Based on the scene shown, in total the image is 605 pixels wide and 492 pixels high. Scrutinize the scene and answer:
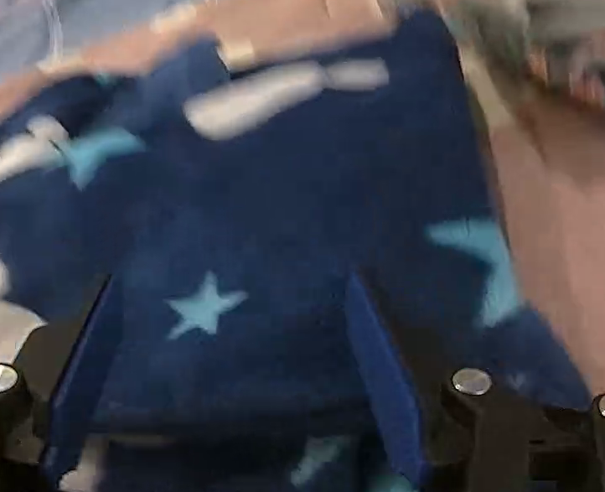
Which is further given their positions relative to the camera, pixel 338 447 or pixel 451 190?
pixel 451 190

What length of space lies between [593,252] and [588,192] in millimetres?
26

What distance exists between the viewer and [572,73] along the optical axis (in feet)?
0.50

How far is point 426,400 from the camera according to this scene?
0.08 m

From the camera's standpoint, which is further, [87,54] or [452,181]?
[87,54]

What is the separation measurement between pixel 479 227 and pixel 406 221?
0.02 metres

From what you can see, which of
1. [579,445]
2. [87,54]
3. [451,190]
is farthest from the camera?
[87,54]

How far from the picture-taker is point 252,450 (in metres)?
0.14

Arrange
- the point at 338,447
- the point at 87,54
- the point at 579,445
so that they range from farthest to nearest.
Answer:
1. the point at 87,54
2. the point at 338,447
3. the point at 579,445

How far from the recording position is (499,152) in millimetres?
193

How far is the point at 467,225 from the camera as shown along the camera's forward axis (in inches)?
5.80

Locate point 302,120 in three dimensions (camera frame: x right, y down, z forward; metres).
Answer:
(0.001, -0.047, 0.190)

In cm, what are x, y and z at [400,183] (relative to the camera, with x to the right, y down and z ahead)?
(3.1, -1.9, 16.0)

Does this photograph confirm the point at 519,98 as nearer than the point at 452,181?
No

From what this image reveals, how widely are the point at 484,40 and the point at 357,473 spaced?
19.0 cm

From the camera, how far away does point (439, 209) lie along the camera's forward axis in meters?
0.15

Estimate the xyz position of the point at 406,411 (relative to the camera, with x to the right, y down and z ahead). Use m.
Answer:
(0.018, 0.028, 0.084)

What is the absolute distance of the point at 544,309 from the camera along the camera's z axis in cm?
14.3

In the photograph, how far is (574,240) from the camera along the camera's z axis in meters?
0.15

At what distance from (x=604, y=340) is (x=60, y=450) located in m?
0.14

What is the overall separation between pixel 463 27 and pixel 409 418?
20.7 cm

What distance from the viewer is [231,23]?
0.58m
